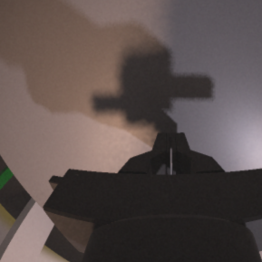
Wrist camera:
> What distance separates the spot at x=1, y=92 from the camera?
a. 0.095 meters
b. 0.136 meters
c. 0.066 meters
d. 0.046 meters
b.
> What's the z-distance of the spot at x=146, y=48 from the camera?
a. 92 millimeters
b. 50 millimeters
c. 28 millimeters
a.
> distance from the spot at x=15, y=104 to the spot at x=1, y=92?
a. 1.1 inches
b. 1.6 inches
a.
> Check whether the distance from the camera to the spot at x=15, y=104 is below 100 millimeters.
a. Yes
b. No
b.
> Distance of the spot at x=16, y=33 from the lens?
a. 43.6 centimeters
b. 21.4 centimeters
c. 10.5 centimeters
c.
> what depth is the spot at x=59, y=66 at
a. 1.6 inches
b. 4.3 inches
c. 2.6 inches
b.
